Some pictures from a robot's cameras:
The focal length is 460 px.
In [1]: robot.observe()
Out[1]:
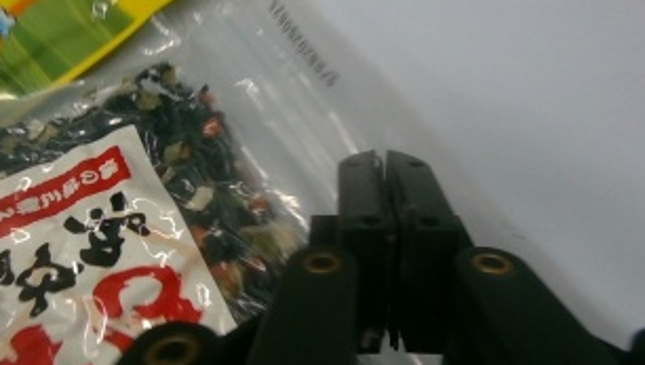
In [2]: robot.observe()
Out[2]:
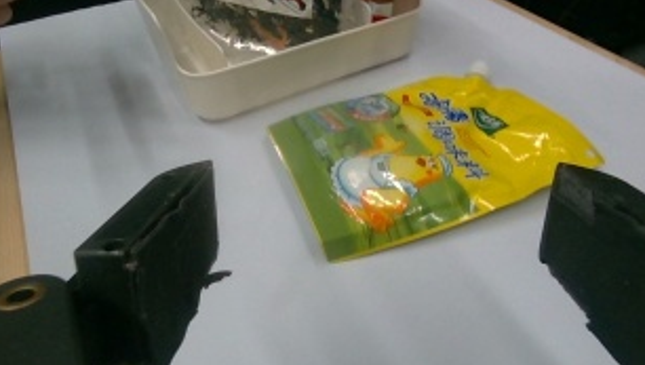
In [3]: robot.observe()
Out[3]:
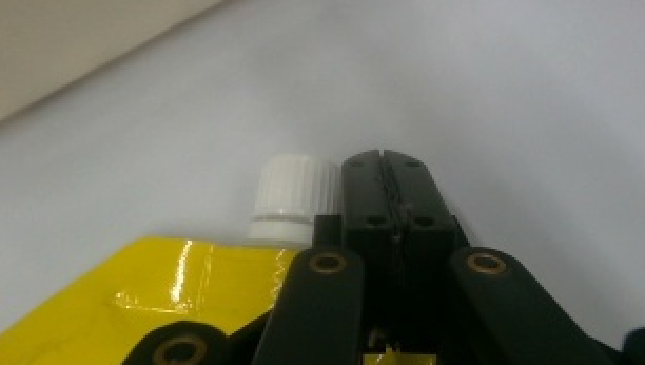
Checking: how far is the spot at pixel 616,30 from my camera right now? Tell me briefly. 13.5 cm, roughly.
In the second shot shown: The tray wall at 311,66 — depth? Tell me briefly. Depth: 37.4 cm.
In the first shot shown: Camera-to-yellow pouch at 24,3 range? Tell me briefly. It's about 16.2 cm away.
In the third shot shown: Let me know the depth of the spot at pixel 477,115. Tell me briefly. Roughly 12.6 cm from the viewpoint.
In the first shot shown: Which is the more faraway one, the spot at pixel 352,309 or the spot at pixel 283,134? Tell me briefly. the spot at pixel 283,134
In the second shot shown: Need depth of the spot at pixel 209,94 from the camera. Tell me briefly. I'd estimate 34.5 cm.
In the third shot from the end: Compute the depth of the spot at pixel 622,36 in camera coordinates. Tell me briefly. About 16.1 cm from the camera.
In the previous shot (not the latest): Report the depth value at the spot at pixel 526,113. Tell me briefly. Roughly 34.1 cm.
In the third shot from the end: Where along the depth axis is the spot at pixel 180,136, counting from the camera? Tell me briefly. 15.0 cm.
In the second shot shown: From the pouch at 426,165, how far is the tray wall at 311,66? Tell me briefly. It comes to 13.8 cm.
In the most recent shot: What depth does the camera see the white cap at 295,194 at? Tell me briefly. Somewhere near 9.3 cm.
